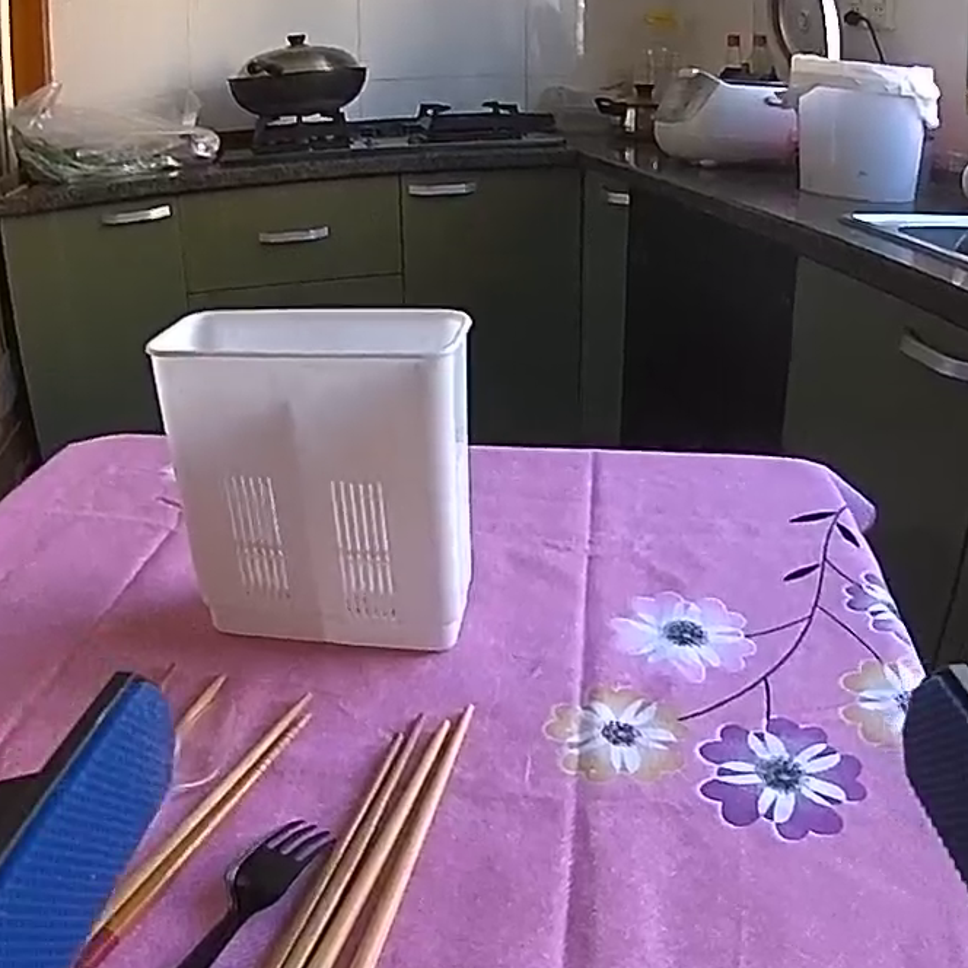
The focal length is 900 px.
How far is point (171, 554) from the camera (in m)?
0.52
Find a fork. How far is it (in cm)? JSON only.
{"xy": [216, 949], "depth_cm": 26.7}
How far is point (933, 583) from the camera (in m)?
0.90
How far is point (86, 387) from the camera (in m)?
1.81
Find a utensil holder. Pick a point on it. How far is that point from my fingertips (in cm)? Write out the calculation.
Where the fingertips would meet: pixel (535, 685), depth ≈ 12.9 cm
Utensil holder: pixel (318, 483), depth ≈ 39.6 cm
Ahead = object depth − fingertip depth = 39.6 − 12.9 = 26.7 cm
Right of the fingertips ≈ -9.5 cm
Down from the fingertips ≈ -1.6 cm
Total distance = √(ahead² + right² + down²) = √(26.7² + (-9.5)² + (-1.6)²) = 28.4 cm
